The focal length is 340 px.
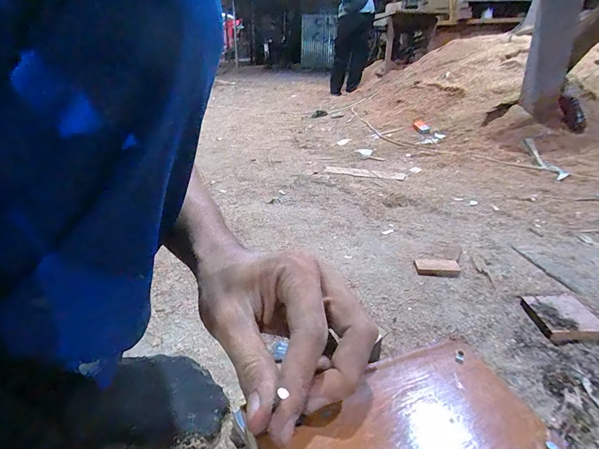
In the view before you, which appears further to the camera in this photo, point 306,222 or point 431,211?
point 431,211

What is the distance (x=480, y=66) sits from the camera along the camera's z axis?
238.8cm

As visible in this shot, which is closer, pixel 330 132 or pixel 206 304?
pixel 206 304

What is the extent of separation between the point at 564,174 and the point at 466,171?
0.316 meters

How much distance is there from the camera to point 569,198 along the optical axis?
3.488 ft

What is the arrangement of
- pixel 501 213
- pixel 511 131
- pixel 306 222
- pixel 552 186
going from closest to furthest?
pixel 306 222 < pixel 501 213 < pixel 552 186 < pixel 511 131

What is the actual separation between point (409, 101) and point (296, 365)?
2643mm

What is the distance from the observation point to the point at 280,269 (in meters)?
0.194

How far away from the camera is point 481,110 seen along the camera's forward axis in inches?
73.93

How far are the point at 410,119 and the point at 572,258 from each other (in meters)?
1.541

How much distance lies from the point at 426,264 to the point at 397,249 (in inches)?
3.57

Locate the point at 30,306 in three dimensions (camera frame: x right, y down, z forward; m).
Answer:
(-0.179, 0.055, 0.224)

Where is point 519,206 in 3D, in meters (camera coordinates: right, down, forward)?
(0.690, -0.056, 1.058)

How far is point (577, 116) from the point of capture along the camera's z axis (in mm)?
1546

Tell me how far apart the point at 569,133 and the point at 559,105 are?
0.236 metres

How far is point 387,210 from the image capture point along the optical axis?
100.1 cm

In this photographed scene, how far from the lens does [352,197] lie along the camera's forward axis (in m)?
1.091

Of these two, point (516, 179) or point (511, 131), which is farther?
point (511, 131)

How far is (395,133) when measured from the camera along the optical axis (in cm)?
194.6

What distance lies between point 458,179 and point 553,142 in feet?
1.742

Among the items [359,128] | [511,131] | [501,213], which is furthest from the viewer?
[359,128]

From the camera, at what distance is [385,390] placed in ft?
0.616

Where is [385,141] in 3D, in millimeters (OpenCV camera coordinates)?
(485, -467, 1893)
